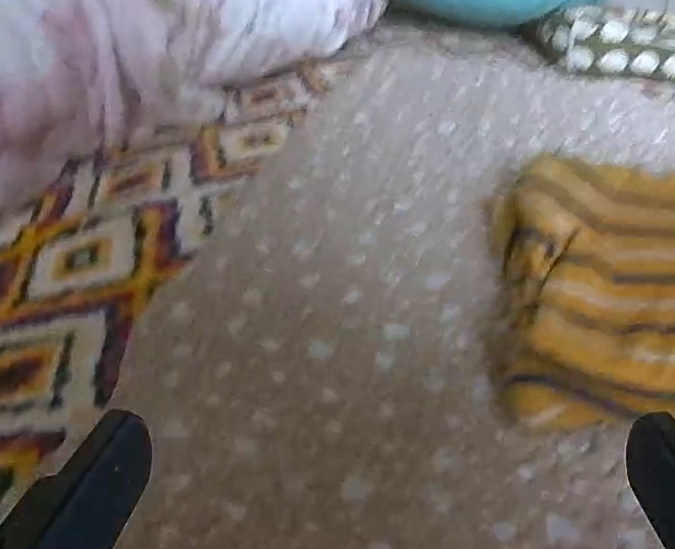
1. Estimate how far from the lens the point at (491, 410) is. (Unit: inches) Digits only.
11.2
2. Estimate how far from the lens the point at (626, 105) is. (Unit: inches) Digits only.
25.4
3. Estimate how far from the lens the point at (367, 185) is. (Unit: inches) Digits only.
18.6
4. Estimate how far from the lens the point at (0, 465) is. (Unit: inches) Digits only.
9.6
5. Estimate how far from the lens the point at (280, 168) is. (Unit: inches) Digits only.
19.5
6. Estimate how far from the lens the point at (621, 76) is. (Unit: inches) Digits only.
28.5
